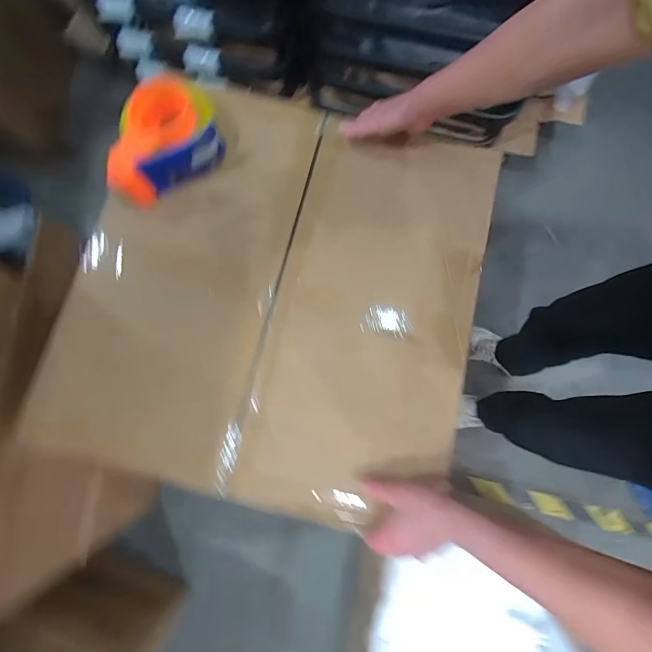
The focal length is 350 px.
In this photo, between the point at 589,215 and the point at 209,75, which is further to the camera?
the point at 589,215

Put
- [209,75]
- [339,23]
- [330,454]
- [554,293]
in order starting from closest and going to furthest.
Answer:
[330,454]
[339,23]
[209,75]
[554,293]

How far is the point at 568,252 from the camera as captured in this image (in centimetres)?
106.9

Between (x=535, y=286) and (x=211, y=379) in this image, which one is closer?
(x=211, y=379)

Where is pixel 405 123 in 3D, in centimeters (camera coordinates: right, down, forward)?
(10.5, -26.7, 45.7)

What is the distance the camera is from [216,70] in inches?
36.65

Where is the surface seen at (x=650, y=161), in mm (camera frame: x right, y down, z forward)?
(994, -504, 1058)

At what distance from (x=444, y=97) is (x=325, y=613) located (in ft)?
3.51

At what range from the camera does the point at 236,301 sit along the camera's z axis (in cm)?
54.3

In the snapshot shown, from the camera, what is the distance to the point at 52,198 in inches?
49.52

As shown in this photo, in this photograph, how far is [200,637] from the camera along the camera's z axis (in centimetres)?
82.3

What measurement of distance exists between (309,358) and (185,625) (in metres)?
0.84

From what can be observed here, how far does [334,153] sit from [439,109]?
5.63 inches

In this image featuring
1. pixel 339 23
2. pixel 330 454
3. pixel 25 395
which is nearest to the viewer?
pixel 330 454

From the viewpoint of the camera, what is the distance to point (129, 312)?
512 mm

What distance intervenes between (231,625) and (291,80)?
1439mm

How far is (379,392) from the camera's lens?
1.487 ft

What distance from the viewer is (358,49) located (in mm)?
861

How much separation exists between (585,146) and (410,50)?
65.4 cm

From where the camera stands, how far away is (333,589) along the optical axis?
86.0 cm

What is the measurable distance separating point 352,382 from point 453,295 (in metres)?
0.18

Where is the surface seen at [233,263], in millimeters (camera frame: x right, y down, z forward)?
(-135, -91, 508)

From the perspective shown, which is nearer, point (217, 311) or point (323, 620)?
point (217, 311)
